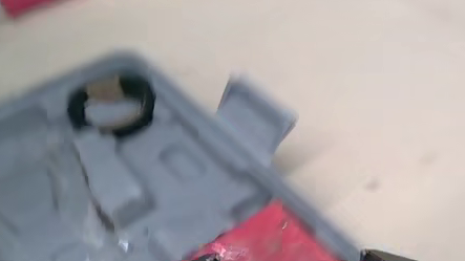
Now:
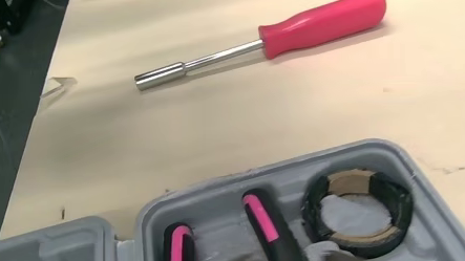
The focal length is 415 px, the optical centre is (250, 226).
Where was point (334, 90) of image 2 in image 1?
[89, 29]
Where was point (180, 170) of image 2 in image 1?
out of view
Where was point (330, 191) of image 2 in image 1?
[90, 98]
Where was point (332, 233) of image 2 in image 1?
[95, 126]
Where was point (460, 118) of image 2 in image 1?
[192, 31]
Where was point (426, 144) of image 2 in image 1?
[169, 54]
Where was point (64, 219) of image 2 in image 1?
out of view
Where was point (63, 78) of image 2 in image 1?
out of view
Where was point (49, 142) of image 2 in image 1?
out of view
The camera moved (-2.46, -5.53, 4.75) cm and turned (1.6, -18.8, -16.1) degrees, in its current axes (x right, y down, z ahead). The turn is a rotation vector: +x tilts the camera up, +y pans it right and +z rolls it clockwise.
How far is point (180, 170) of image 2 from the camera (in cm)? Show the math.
Same point in image 1: out of view, so can't triangulate
Depth by eye ~ 22.4 cm
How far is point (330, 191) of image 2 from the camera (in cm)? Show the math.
Same point in image 1: (90, 98)
Lens distortion: small
Corrected for the turn = (90, 98) rotated by (-1.6, 18.8, 16.1) degrees = (269, 99)
Disparity in y = 99 - 191 = -92 px
Pixels from centre = 99 - 226 = -127 px
Depth = (focal length * move down - pixels from centre * move ahead) / disparity = (415 * (-5.53) - (-127) * 4.75) / (-92) = (-2294.95 - (-603.25)) / (-92) = -1691.7 / (-92) = 18.4 cm
